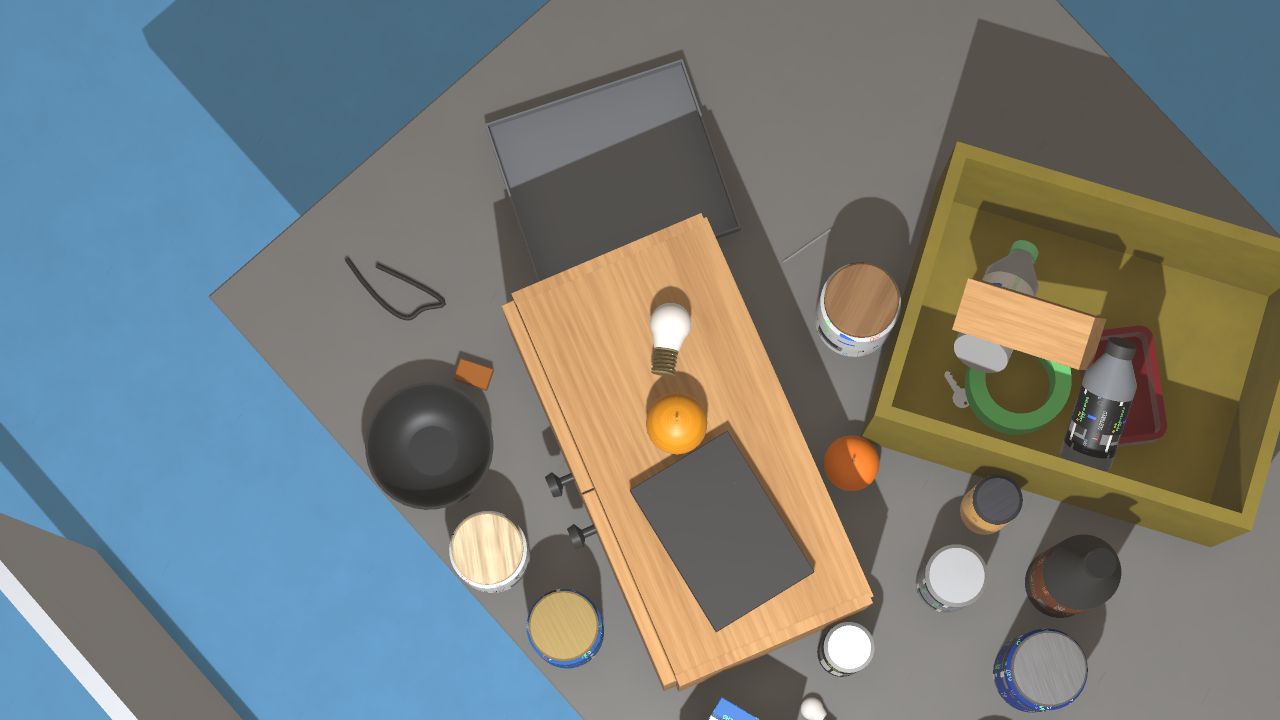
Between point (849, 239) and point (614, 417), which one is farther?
point (849, 239)

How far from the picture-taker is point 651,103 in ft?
10.510

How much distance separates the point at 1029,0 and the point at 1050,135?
156 mm

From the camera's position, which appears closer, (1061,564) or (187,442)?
(1061,564)

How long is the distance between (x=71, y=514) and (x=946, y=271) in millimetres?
1364

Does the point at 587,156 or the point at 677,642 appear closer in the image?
the point at 677,642

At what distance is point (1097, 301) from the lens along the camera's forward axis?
316.8 cm

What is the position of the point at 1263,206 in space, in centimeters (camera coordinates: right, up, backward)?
(85.9, 21.2, -394.7)

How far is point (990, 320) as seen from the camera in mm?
2964

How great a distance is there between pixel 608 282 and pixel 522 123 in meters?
0.310

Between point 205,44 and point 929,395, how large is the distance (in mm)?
1335

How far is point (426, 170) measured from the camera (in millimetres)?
3198

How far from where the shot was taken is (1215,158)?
155.78 inches

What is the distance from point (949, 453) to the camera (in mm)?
3039

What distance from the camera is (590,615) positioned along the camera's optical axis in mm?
2986

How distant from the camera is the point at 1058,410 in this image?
3099mm

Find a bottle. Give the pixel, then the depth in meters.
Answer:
(1073, 576), 2.899 meters

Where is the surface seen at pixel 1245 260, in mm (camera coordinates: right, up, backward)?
(642, 105, -3036)

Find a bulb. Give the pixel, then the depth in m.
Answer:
(668, 336), 2.926 m
